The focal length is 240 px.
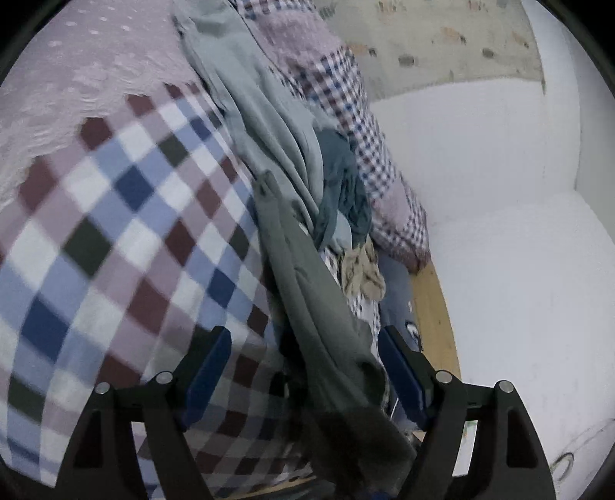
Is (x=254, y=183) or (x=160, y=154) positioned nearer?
(x=160, y=154)

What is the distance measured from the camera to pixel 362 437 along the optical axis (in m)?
0.104

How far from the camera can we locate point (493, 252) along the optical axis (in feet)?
4.253

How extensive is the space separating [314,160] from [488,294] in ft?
4.865

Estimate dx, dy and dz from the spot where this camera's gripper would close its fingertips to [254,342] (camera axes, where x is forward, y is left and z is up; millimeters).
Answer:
(59, 40, -28)

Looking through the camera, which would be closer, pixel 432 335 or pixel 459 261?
pixel 432 335

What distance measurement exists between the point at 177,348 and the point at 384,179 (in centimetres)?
102.0

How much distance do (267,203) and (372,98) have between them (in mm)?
1234

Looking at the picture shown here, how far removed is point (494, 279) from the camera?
47.24 inches

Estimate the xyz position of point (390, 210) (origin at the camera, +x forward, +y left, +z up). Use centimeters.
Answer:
(103.8, -41.2, 26.7)

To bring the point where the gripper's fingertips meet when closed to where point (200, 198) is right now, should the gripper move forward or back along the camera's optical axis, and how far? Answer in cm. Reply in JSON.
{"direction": "forward", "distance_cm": 3.1}

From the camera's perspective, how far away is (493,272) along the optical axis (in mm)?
1226

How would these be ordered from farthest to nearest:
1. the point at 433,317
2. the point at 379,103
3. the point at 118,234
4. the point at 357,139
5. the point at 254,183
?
the point at 433,317 → the point at 379,103 → the point at 357,139 → the point at 254,183 → the point at 118,234

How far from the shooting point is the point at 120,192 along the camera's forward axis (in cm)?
10.0

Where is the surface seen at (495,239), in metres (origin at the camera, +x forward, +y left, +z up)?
(1.332, -1.445, 0.208)

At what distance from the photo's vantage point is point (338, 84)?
0.626 metres

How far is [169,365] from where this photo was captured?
11.4cm

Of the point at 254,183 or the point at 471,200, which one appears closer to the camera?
the point at 254,183

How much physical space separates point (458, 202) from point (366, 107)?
3.673ft

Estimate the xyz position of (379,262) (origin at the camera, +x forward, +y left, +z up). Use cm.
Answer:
(126.0, -42.0, 2.8)

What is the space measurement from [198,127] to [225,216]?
0.086 metres

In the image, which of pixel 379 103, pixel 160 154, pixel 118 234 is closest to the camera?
pixel 118 234

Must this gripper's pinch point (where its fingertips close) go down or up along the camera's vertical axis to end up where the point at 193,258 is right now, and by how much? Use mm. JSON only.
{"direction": "up", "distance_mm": 41}

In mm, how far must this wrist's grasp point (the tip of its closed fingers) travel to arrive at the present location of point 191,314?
72

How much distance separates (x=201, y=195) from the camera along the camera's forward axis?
162 millimetres

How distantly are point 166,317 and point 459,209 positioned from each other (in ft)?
6.466

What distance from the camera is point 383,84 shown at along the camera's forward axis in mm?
941
